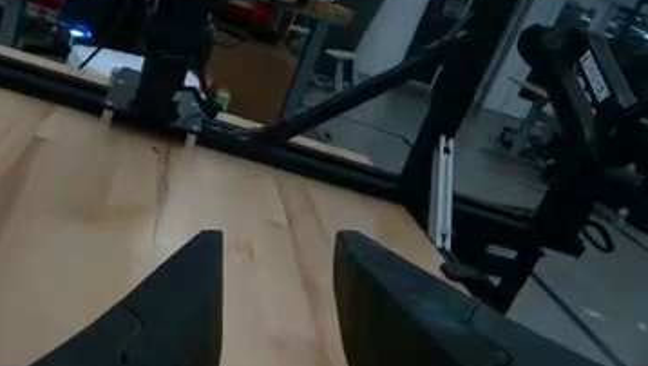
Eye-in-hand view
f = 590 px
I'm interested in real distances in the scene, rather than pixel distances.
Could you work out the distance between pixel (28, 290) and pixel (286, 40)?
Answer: 2661 millimeters
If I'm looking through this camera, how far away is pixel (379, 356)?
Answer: 87 millimeters
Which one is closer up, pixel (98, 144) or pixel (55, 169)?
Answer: Pixel (55, 169)
